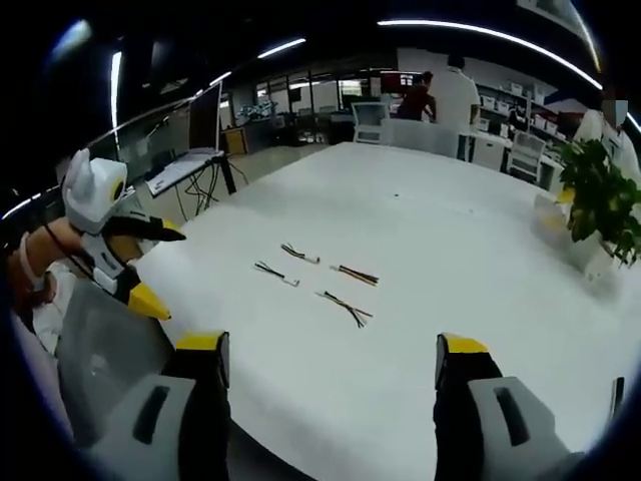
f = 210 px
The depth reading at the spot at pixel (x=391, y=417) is 0.16 meters.
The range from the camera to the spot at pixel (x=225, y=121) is 4.71 meters.
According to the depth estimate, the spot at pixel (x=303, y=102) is 4.60 meters from the camera.
